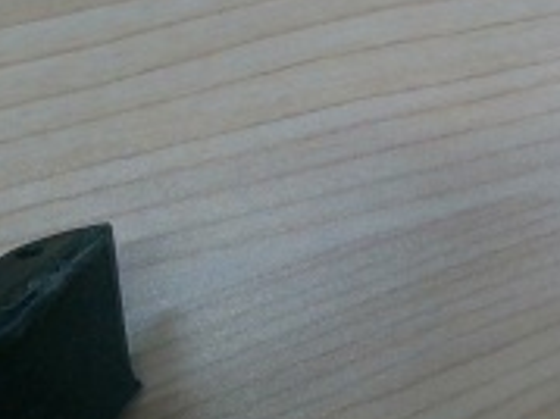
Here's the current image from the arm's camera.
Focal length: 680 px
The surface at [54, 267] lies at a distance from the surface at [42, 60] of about 2.5 inches.
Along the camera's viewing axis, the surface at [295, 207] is 4.3 inches out.
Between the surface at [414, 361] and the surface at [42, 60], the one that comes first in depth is the surface at [414, 361].
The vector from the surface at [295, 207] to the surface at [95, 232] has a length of 1.3 inches.
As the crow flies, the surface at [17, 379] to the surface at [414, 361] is 2.0 inches.
